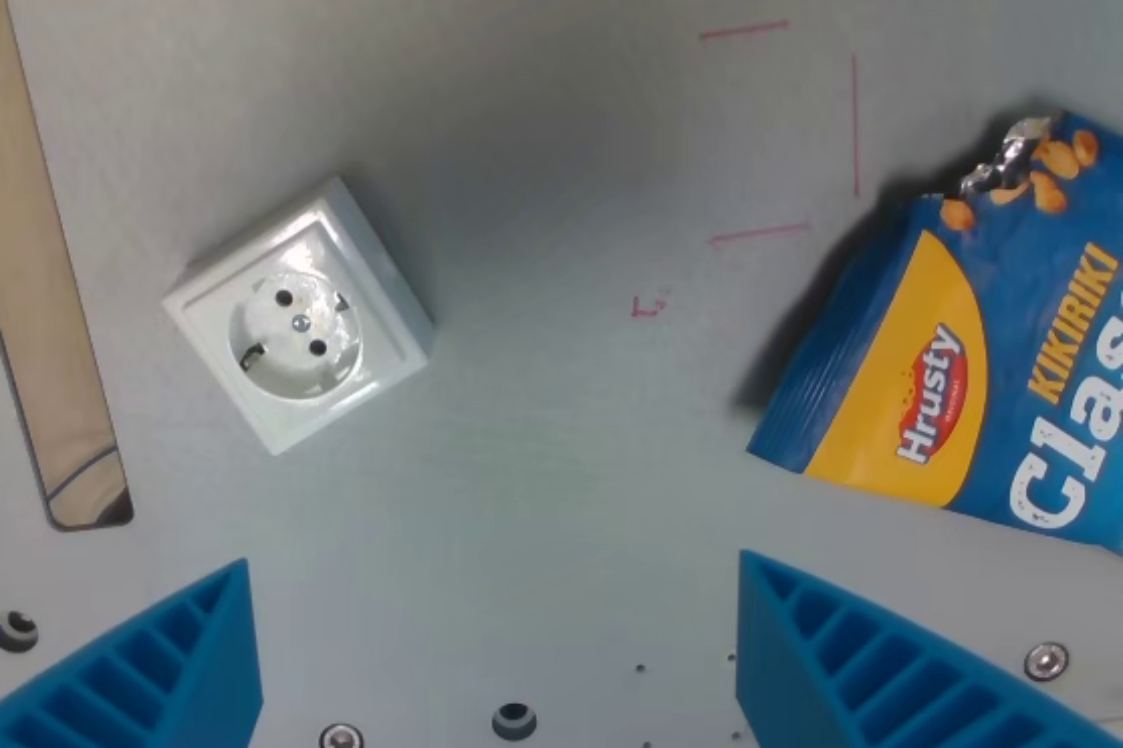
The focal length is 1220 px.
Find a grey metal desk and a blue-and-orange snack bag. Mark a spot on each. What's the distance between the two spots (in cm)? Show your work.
Grey metal desk: at (579, 525), depth ~ 46.5 cm
Blue-and-orange snack bag: at (982, 363), depth ~ 40.9 cm
Offset across the image ~ 14.0 cm
Depth offset = 46.5 - 40.9 = 5.6 cm
Total distance = sqrt(offset across the image**2 + depth offset**2) = sqrt(14.0**2 + 5.6**2) = 15.1 cm
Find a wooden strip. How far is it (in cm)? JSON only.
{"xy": [25, 263], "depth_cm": 42.0}
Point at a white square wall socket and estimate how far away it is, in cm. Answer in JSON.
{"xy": [299, 317], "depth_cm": 39.3}
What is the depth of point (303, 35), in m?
0.391
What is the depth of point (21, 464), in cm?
45.1
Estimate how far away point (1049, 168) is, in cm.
38.0
